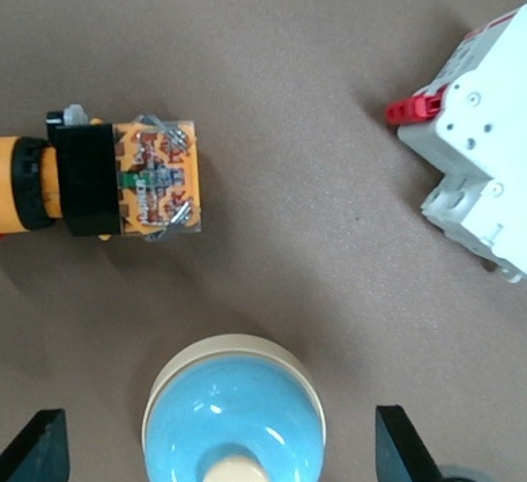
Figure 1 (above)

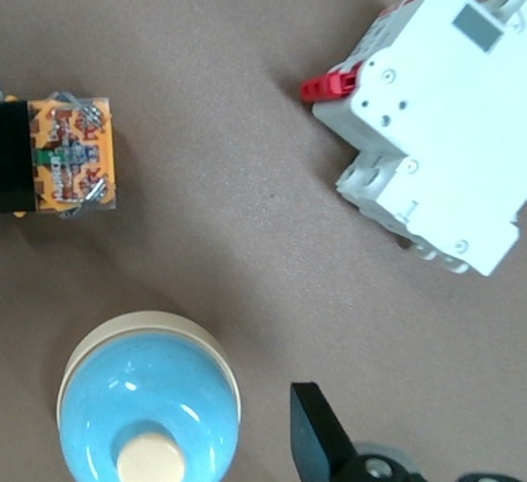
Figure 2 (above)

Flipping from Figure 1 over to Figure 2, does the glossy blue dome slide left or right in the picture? left
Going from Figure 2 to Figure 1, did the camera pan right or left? left
